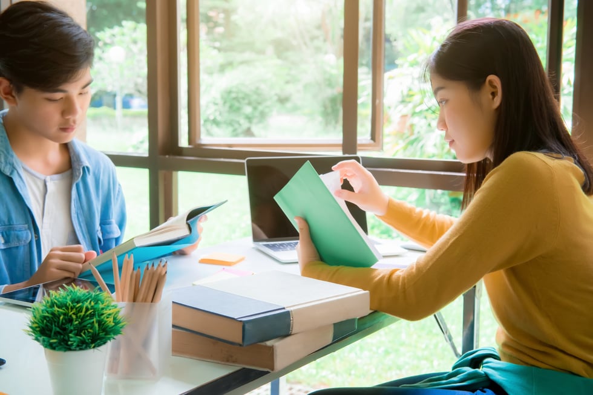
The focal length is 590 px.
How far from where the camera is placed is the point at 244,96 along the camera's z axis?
3.30 metres

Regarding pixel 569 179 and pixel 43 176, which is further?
pixel 43 176

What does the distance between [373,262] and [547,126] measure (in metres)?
0.45

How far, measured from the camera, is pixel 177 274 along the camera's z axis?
1.46 m

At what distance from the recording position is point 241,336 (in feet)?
2.76

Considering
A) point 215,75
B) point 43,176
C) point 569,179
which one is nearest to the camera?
point 569,179

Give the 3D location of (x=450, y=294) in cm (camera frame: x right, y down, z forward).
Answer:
(27, 17, 105)

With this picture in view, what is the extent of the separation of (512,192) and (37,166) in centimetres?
129

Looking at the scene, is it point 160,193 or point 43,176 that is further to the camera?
point 160,193

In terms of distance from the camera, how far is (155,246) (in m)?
1.28

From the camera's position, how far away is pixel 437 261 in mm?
1048

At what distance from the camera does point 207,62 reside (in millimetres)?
3080

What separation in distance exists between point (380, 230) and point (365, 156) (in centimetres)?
97

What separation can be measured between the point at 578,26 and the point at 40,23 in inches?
62.5

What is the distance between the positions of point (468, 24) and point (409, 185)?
968 millimetres

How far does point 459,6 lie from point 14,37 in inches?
56.9

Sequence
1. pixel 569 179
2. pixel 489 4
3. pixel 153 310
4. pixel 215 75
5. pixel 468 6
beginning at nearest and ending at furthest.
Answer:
pixel 153 310 < pixel 569 179 < pixel 468 6 < pixel 489 4 < pixel 215 75

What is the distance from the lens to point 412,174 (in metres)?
2.15

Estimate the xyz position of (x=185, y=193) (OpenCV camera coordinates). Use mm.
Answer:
(-558, -21, 2963)

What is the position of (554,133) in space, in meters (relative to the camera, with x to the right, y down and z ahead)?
(0.53, -0.13, 1.21)

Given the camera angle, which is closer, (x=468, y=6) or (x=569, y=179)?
(x=569, y=179)

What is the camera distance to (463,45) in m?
1.22

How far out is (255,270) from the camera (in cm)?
150
